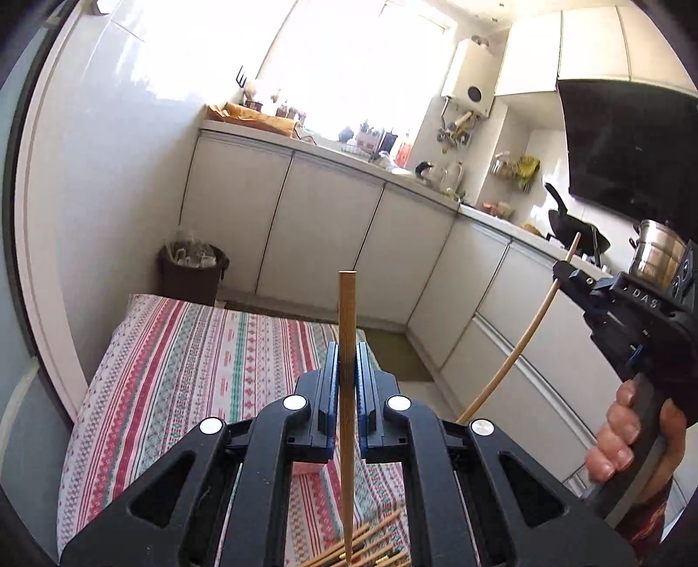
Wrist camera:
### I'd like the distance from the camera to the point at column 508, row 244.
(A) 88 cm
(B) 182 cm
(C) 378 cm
A

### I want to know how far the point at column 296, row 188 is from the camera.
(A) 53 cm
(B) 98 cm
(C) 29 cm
B

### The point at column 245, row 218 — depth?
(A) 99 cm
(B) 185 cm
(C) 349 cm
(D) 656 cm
A

